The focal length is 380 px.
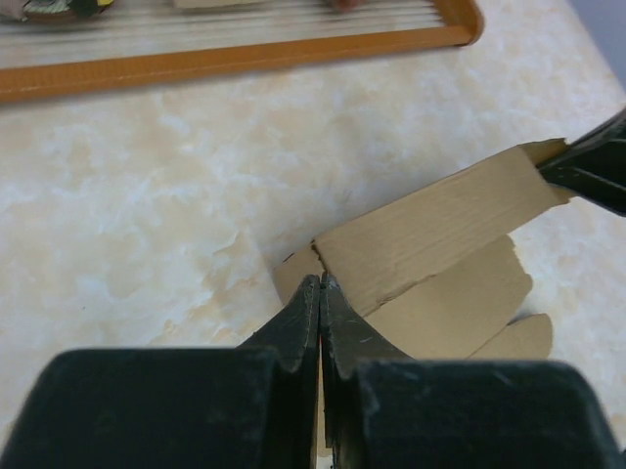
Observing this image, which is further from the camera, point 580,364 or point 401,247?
point 580,364

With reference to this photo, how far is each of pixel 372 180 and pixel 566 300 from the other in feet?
0.792

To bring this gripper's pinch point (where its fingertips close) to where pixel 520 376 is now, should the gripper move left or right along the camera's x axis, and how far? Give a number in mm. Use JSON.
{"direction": "right", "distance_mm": 16}

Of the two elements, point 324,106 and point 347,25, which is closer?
point 324,106

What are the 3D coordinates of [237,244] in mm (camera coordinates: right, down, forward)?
(-60, 7, 285)

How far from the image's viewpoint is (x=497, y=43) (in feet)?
1.607

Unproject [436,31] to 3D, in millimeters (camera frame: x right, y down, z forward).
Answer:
(129, -222, 413)

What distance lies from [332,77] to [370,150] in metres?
0.083

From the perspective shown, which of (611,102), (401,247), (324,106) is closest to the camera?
(401,247)

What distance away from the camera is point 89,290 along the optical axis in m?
0.241

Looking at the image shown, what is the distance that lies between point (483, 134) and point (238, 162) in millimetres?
281

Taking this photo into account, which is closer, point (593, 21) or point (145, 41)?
point (145, 41)

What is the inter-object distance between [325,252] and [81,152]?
195 millimetres

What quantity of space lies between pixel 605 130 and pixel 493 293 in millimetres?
146

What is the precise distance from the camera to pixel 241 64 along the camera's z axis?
0.309 m

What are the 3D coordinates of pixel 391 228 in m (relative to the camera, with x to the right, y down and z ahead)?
(0.038, -0.004, 0.200)

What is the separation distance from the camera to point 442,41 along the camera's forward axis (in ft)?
1.360

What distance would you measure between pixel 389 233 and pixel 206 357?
172mm

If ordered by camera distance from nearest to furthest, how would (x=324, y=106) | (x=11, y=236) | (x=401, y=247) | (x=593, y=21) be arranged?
1. (x=401, y=247)
2. (x=11, y=236)
3. (x=324, y=106)
4. (x=593, y=21)

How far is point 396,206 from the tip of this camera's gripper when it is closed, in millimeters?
78

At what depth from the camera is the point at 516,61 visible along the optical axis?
1.622 ft

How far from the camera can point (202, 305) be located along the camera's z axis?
0.263 meters

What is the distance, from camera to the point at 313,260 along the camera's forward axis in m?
0.204

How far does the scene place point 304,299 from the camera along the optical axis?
0.114 meters

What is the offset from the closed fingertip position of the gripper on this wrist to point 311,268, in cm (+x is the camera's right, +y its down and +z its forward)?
(-0.5, -0.1, 6.2)

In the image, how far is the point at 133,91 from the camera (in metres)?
0.293

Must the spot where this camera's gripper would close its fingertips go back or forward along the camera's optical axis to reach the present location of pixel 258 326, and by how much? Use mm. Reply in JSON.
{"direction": "forward", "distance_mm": 123}
